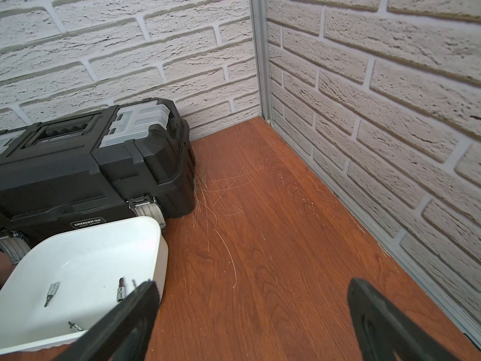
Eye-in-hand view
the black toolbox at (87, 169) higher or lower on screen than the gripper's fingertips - Higher.
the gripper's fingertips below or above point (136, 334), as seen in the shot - Above.
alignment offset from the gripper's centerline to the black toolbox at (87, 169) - 10.4 inches to the left, then 1.7 inches down.
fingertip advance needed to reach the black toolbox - 8.8 inches.
